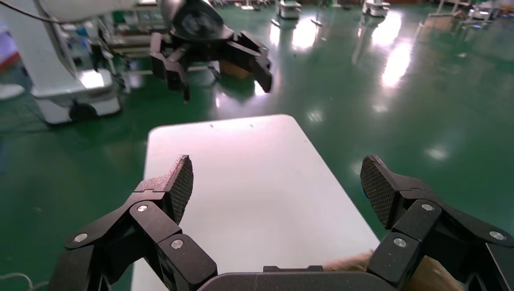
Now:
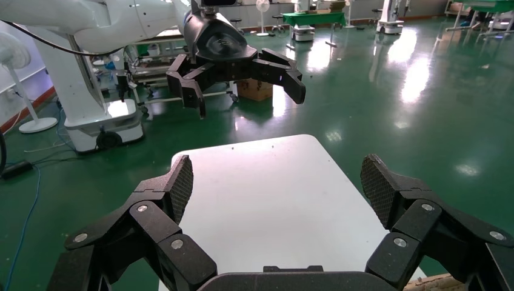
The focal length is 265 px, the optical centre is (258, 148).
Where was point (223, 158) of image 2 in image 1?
[202, 136]
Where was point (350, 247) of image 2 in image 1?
[321, 224]
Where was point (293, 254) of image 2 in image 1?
[267, 231]
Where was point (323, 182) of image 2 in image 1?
[299, 162]
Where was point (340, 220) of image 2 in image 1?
[314, 199]
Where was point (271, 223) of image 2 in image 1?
[247, 201]
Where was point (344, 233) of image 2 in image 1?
[316, 211]
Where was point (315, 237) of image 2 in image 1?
[289, 215]
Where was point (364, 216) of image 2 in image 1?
[336, 196]
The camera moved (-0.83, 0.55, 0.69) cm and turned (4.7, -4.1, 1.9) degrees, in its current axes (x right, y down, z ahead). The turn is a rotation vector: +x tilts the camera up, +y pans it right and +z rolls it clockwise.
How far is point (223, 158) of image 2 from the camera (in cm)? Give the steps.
In image 1: (202, 136)
Lens distortion: small
With the camera's turn undone = (202, 136) rotated by (-4.7, 4.1, -1.9) degrees = (222, 159)
Parallax in x = 222 - 223 = -1 px, too small to triangulate
Estimated depth ~ 101.0 cm
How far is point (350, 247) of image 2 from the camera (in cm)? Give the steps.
In image 1: (321, 224)
Lens distortion: small
With the camera's turn undone = (321, 224) rotated by (-4.7, 4.1, -1.9) degrees = (346, 247)
Parallax in x = 346 - 350 = -4 px, too small to triangulate
Estimated depth ~ 67.4 cm
